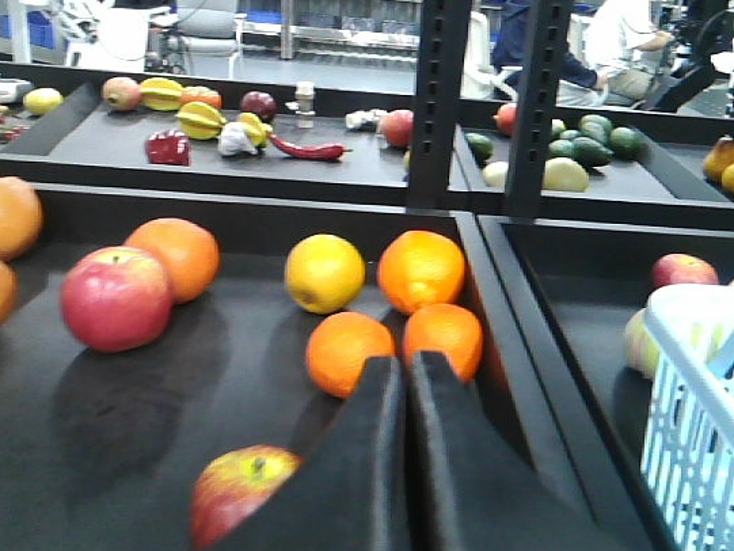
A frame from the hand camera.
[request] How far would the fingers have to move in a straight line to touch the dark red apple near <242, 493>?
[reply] 28.7 centimeters
